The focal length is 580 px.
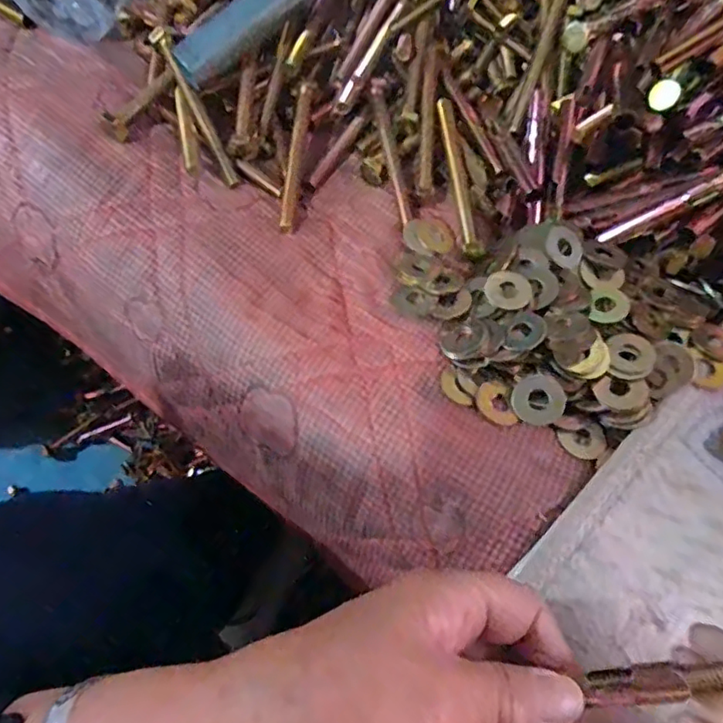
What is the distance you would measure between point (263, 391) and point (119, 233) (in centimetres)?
12.8

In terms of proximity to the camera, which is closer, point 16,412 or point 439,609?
point 439,609

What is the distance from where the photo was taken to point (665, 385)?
29.4 cm

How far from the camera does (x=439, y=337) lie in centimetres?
30.6

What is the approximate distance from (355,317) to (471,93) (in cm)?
19.1

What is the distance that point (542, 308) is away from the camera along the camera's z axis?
307 millimetres

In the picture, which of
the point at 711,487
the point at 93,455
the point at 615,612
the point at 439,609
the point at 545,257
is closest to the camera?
the point at 439,609

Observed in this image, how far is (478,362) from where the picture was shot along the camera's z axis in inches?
11.72

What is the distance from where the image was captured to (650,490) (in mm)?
268

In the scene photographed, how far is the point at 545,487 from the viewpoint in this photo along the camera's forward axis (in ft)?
0.885

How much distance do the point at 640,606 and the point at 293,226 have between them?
251 millimetres

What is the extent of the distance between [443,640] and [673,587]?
121mm

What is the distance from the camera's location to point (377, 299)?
12.41 inches

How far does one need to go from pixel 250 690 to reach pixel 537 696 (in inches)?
3.61

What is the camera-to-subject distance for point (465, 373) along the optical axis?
0.297 meters

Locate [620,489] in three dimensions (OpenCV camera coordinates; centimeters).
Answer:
(11.8, 5.8, 26.5)

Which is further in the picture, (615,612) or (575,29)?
(575,29)

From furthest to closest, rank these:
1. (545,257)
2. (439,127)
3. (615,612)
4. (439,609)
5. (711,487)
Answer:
(439,127), (545,257), (711,487), (615,612), (439,609)

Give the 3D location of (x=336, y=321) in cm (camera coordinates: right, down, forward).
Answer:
(-1.3, -2.1, 30.6)

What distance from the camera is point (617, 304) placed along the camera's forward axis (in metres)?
0.309

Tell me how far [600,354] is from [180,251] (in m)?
0.231

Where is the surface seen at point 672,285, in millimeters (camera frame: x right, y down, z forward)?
(173, -42, 325)

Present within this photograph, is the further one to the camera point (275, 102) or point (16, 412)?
point (16, 412)
